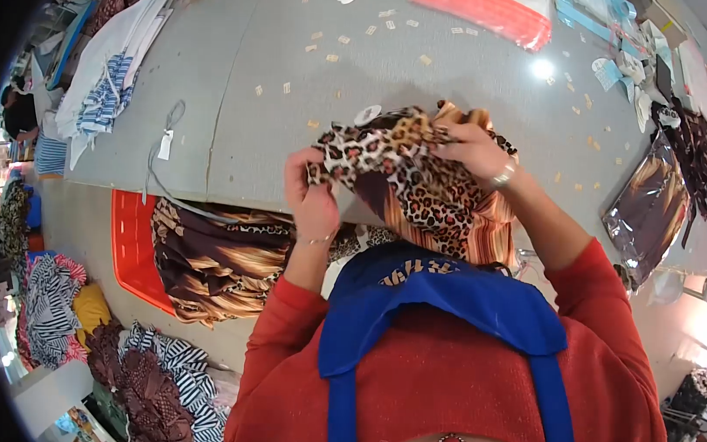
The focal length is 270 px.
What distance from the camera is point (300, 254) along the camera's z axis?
1.091ft

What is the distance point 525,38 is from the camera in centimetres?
39.2

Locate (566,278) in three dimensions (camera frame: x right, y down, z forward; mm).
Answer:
(280, 76, 267)

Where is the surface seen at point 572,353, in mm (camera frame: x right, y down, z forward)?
(169, 105, 137)

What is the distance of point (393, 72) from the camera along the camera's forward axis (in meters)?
0.46

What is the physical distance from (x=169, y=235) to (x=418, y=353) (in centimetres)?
69.1

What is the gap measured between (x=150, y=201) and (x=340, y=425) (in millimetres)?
932

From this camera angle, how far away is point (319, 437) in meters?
0.15

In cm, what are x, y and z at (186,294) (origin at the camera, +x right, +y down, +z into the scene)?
(-51.9, 21.6, 68.0)

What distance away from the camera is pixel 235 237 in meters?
0.60

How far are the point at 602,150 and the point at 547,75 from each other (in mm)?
214

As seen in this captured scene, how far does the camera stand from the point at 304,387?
18.6 centimetres

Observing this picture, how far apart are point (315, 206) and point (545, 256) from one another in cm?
30.8

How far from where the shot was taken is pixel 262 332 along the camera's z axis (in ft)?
1.11

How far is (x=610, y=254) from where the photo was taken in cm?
40.7

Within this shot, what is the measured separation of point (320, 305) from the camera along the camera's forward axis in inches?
13.46

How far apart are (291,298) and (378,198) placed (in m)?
0.17
